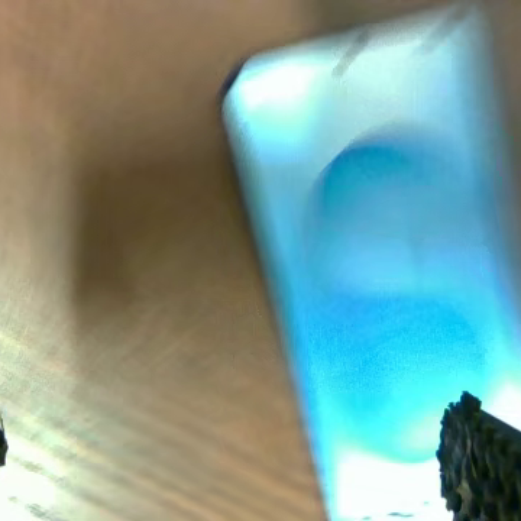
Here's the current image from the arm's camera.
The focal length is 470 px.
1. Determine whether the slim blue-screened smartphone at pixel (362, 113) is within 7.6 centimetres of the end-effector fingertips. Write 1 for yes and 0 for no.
0
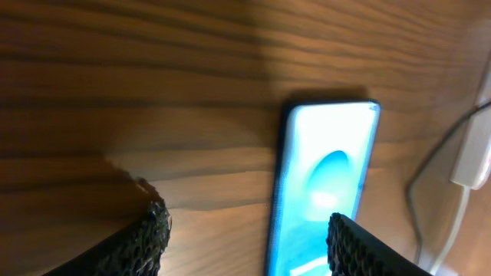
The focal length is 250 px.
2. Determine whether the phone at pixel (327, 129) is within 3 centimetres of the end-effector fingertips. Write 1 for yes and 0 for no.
0
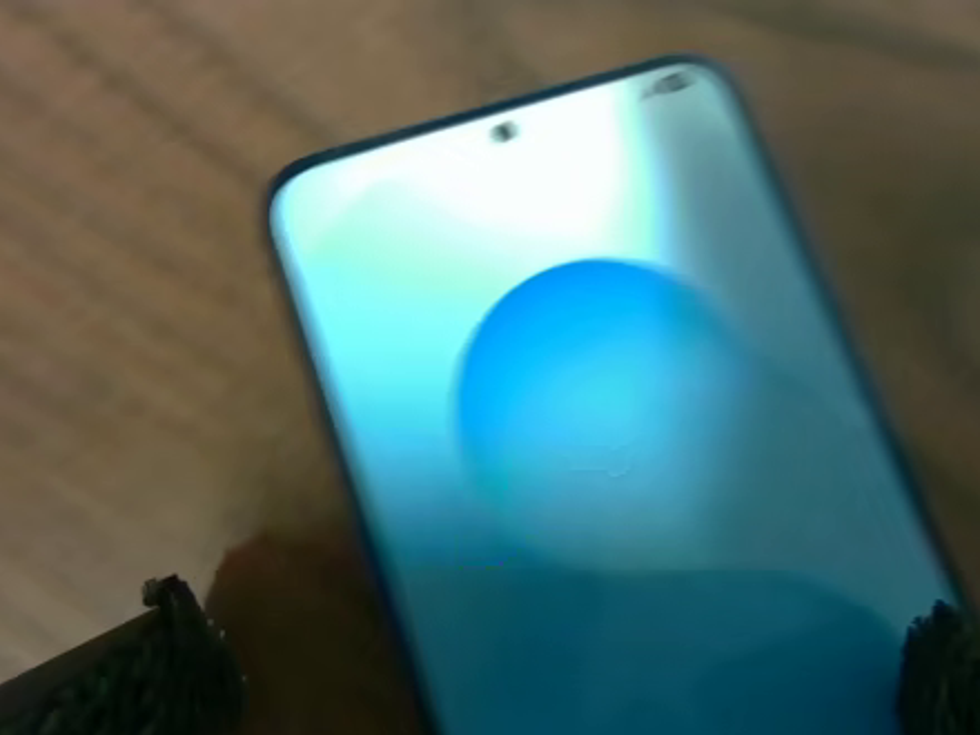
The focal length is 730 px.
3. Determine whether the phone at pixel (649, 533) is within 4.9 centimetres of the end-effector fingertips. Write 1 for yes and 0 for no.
1
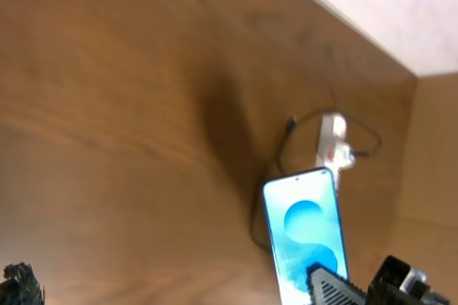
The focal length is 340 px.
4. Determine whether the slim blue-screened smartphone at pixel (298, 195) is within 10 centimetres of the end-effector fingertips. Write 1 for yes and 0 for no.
0
